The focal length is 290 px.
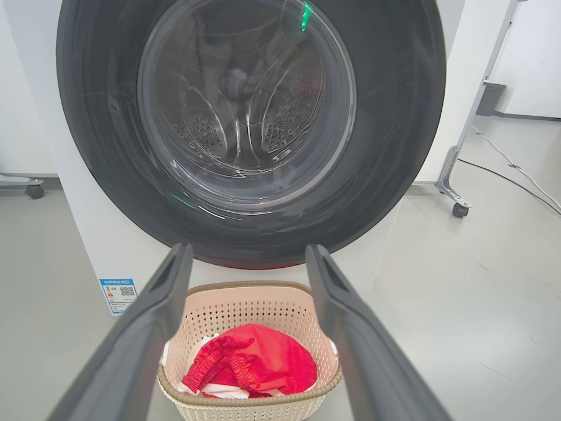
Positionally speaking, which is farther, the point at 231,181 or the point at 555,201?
the point at 555,201

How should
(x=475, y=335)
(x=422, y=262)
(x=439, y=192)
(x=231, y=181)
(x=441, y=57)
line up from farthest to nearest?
(x=439, y=192) → (x=422, y=262) → (x=475, y=335) → (x=231, y=181) → (x=441, y=57)

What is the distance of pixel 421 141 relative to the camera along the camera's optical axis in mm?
352

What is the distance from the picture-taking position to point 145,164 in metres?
0.402

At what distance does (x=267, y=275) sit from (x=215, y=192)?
0.644 ft

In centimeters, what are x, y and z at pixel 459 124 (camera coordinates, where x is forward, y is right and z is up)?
(109.3, 63.8, 30.6)

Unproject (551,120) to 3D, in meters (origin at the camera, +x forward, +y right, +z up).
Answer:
(3.027, 2.694, 0.901)

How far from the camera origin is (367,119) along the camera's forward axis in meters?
0.388

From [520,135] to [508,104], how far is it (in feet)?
2.180

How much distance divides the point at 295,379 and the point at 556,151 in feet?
8.418

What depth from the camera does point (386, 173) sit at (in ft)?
1.276

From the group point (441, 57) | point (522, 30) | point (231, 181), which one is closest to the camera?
point (441, 57)

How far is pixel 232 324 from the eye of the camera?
0.553m

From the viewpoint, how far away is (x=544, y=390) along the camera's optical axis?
21.67 inches

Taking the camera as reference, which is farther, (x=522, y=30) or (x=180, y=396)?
(x=522, y=30)

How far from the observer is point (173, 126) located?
1.401 ft

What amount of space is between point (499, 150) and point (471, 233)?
1273 mm

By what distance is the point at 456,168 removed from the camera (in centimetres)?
160.0

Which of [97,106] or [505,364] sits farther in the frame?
[505,364]

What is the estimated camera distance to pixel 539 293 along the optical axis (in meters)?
0.799

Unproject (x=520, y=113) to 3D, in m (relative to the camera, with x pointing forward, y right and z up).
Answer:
(2.928, 2.304, 0.929)

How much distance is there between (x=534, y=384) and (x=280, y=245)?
579 millimetres

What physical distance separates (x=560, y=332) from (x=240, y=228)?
0.795 meters
